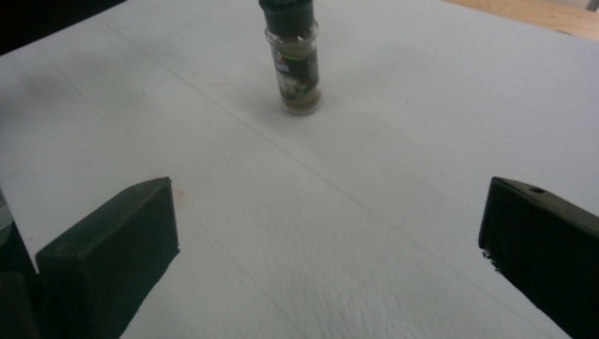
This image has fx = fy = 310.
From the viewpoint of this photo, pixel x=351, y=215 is 0.225 metres away.
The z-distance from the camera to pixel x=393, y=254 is 0.205 metres.
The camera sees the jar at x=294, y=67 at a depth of 0.247 metres.
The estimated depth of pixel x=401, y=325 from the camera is 0.180 metres.
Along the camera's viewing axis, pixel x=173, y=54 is 0.381 metres out.
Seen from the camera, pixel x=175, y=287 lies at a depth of 0.209 metres.
